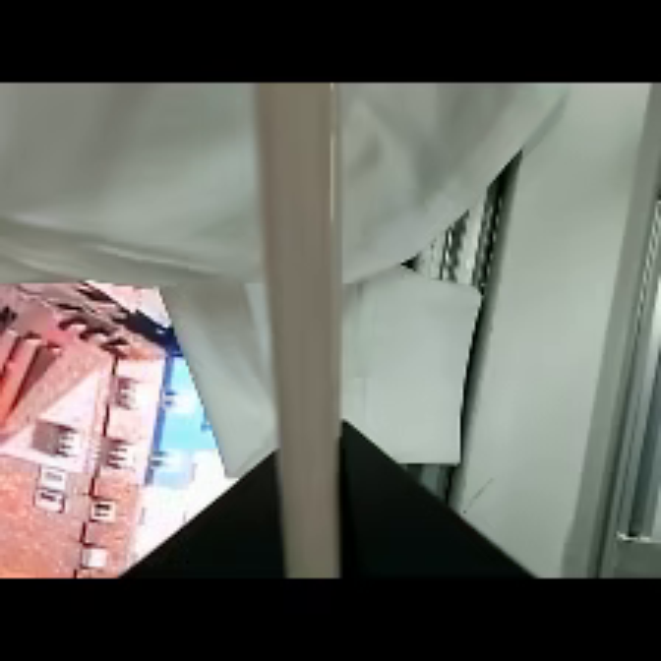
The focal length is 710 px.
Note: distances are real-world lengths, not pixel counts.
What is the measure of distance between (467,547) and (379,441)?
0.222m

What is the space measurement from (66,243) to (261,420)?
120 millimetres

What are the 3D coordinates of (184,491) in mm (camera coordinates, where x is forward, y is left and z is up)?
(335, 59, -71)

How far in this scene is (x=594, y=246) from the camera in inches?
13.59

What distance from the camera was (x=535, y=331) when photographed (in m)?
0.346

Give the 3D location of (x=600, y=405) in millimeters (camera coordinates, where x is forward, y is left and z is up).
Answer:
(351, -145, -32)

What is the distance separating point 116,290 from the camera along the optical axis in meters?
0.324

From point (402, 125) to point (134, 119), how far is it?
0.123 m

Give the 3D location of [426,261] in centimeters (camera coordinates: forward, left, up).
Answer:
(34.3, -5.7, 3.9)

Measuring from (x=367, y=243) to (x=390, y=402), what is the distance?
0.252ft

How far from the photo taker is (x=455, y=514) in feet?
0.426

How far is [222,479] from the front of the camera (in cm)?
33.7

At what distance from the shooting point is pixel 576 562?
0.354 m

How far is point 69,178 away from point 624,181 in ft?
0.859

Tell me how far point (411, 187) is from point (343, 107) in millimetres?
48

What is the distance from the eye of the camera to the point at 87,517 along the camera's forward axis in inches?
12.93

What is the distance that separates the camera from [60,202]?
12.55 inches

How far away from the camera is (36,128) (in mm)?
313
